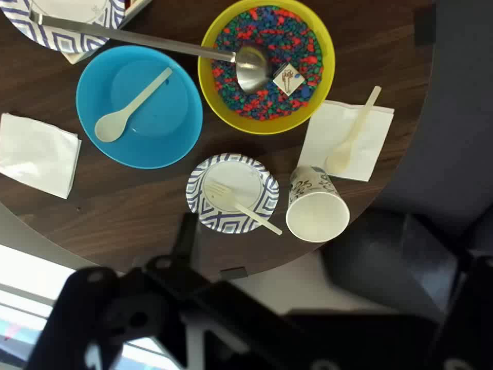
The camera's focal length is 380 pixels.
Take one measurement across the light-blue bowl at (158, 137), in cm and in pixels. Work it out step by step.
True size: about 17.6 cm
Edges: (80, 77), (198, 136)
Apparent size = sqrt((198 - 80)^2 + (136 - 77)^2) = 132 px
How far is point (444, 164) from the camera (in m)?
1.290
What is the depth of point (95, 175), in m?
0.654
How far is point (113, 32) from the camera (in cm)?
45.9
